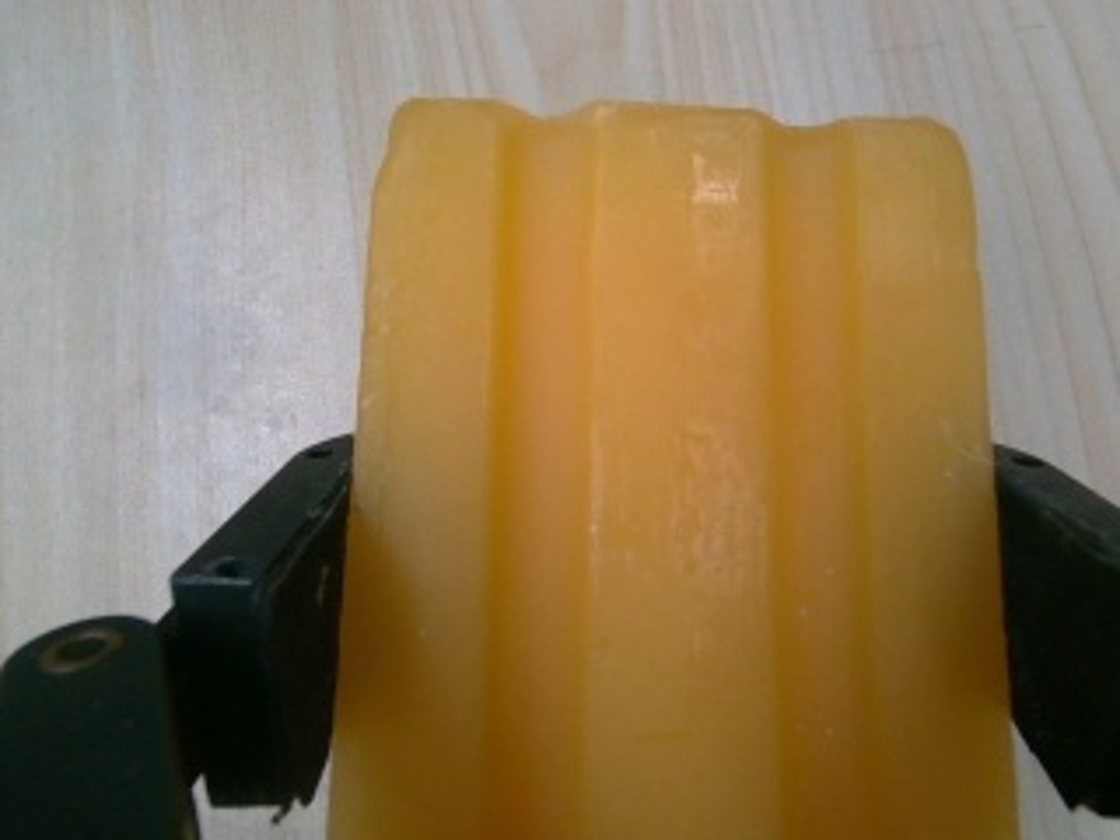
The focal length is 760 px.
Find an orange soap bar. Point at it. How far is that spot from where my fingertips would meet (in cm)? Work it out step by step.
Where the fingertips would meet: at (643, 463), depth ≈ 11.2 cm
Orange soap bar: at (673, 603), depth ≈ 7.3 cm
Forward = object depth - fingertip depth = 7.3 - 11.2 = -3.9 cm
Right of the fingertips ≈ 0.0 cm
Down from the fingertips ≈ 1.1 cm
Distance = √(forward² + right² + down²) = √((-3.9)² + 0.0² + 1.1²) = 4.1 cm
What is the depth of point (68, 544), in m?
0.164
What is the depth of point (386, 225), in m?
0.081
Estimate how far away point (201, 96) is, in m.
0.182
